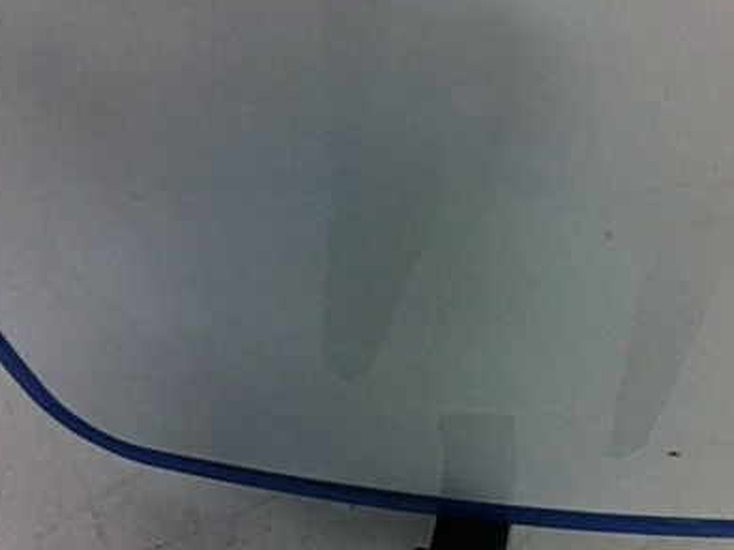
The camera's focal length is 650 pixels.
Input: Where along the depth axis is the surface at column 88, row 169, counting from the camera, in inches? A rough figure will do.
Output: 3 inches.
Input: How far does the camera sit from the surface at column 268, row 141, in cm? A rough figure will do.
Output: 6 centimeters.
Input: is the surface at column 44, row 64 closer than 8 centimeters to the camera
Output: Yes.
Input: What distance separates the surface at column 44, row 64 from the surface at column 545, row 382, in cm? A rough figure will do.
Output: 7 centimeters.
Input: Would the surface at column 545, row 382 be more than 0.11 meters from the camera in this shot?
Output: No.
